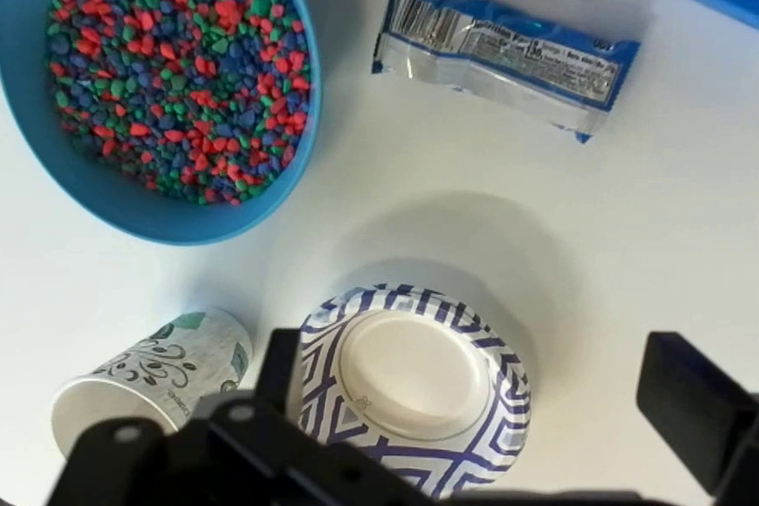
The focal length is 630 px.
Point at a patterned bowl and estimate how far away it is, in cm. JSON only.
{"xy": [416, 381], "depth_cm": 40.9}
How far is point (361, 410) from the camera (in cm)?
42.8
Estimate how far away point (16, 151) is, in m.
0.425
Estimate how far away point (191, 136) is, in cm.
34.0
